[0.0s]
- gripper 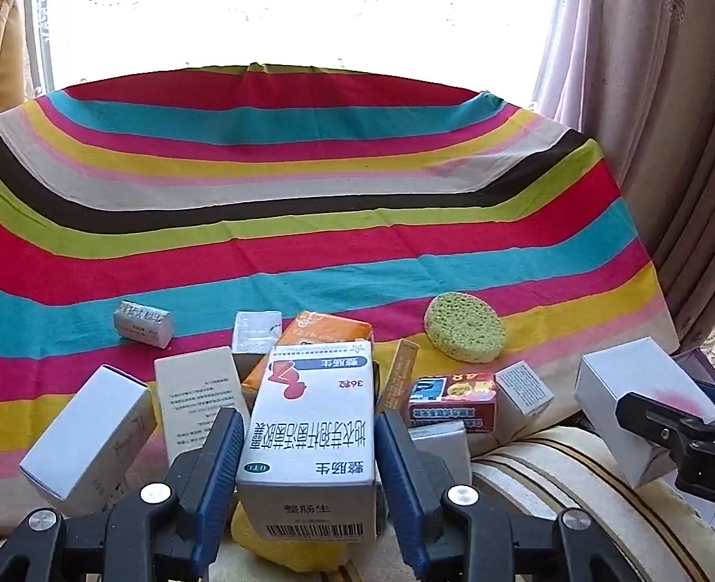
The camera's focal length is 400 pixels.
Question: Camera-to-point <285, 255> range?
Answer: approx. 392 millimeters

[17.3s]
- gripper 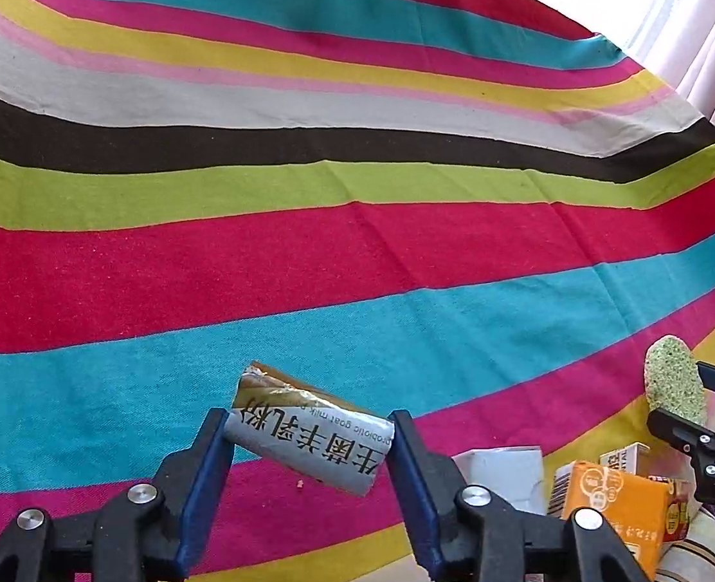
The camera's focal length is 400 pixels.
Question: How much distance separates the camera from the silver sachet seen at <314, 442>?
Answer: approx. 90 millimeters

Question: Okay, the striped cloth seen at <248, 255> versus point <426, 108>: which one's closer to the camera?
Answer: the striped cloth seen at <248, 255>

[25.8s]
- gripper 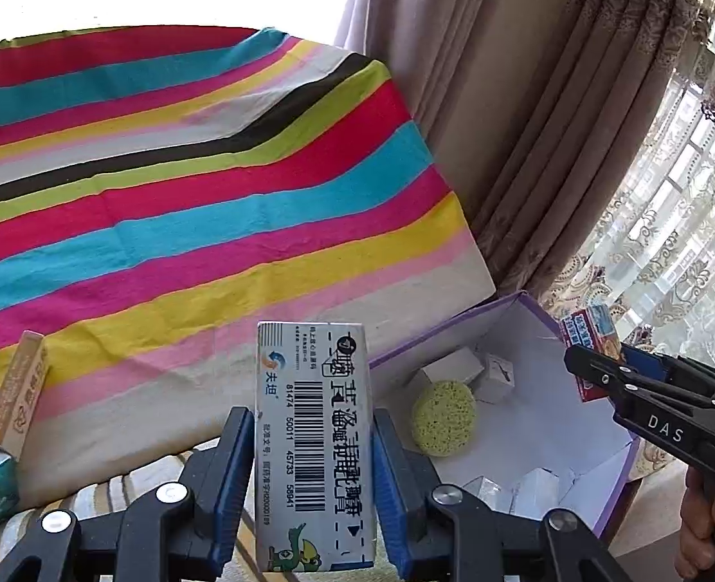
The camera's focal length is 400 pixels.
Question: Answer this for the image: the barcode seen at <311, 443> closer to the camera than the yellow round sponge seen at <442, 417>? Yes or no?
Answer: yes

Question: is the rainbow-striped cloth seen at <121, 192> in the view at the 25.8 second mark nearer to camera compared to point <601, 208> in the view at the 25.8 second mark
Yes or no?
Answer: yes

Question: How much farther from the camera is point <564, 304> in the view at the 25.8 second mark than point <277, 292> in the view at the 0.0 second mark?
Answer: 752 millimeters

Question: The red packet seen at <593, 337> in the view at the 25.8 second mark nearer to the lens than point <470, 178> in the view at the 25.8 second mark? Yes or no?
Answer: yes

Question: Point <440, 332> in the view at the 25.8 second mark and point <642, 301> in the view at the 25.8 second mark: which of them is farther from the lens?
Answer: point <642, 301> in the view at the 25.8 second mark

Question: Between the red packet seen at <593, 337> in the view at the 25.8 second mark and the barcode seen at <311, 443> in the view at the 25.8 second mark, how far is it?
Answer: approx. 182 millimeters

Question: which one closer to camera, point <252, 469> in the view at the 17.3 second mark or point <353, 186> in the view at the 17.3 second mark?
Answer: point <252, 469> in the view at the 17.3 second mark

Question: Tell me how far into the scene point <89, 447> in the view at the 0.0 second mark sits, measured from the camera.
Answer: approx. 147 millimeters

